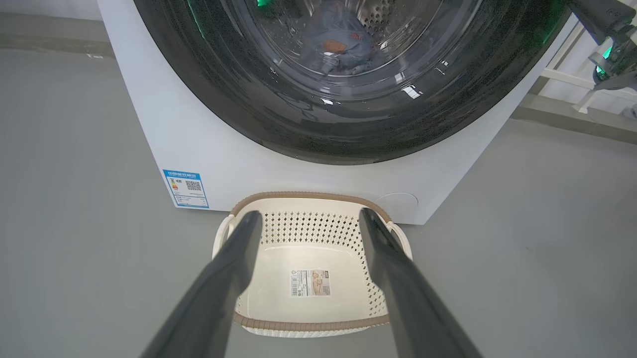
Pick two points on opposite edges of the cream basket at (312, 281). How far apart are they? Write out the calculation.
True size ~ 22.3 cm
Opposite edges: (312, 192), (312, 336)
Size in pixels = 336 - 192 = 144 px
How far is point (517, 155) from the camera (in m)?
0.93
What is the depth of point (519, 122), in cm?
118.2
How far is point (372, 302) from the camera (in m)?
0.43
